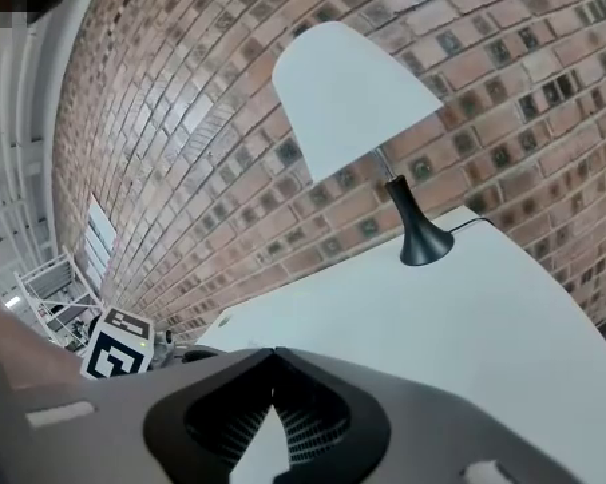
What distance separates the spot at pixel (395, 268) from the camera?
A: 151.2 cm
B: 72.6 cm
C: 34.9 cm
C

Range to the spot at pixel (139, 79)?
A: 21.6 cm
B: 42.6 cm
B

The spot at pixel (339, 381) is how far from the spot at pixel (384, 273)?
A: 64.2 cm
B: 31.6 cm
B

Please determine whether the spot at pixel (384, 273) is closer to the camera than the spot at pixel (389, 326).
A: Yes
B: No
B

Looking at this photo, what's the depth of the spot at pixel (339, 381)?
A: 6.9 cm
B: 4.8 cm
A

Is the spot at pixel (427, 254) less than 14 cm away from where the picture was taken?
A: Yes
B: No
B

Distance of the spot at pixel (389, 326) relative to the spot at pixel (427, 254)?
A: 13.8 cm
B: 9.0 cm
A

